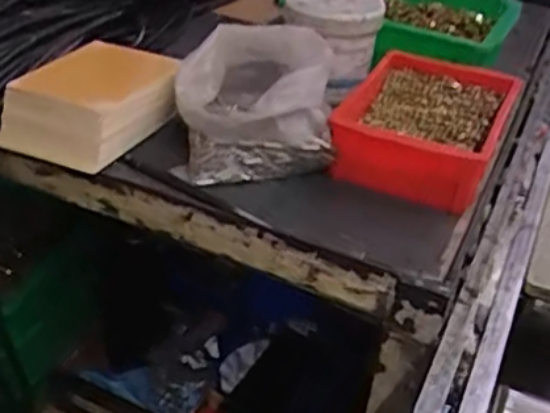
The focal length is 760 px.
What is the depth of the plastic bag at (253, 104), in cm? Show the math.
Endpoints: (253, 25), (253, 181)
Real size ≈ 14.0 cm
Size in pixels = 181 - 25 = 156 px
Depth = focal length * real size / size in pixels = 760 * 14.0 / 156 = 68.2 cm
